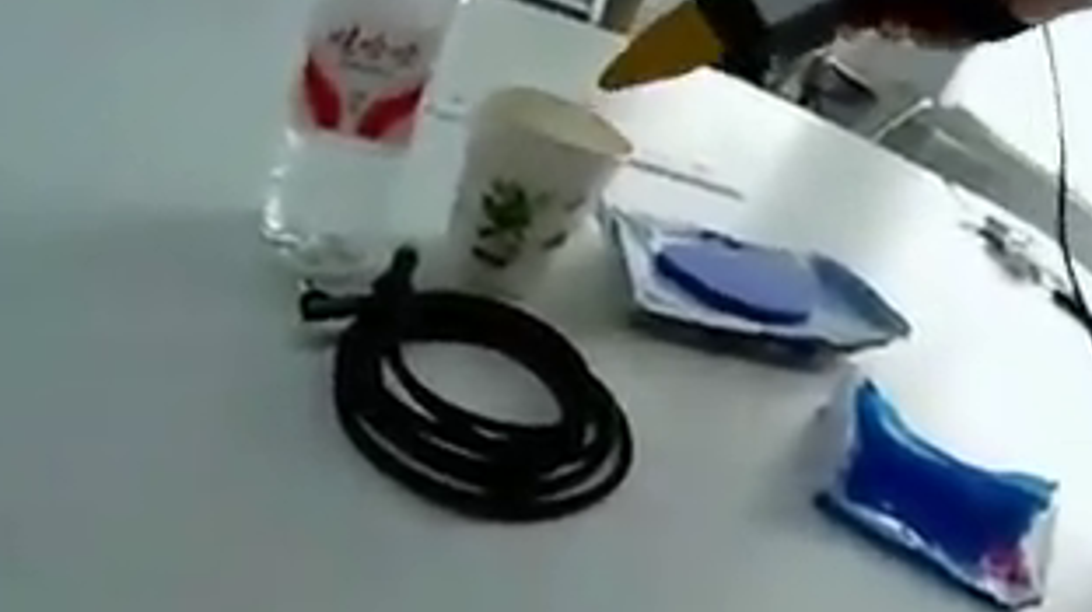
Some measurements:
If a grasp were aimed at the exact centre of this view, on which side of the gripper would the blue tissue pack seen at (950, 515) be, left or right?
right

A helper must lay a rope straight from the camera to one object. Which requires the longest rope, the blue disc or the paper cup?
the blue disc

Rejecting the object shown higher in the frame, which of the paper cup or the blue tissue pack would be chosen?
the blue tissue pack

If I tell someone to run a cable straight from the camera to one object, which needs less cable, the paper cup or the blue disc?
the paper cup

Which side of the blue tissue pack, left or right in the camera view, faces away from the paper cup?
right

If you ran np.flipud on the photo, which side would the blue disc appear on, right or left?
right

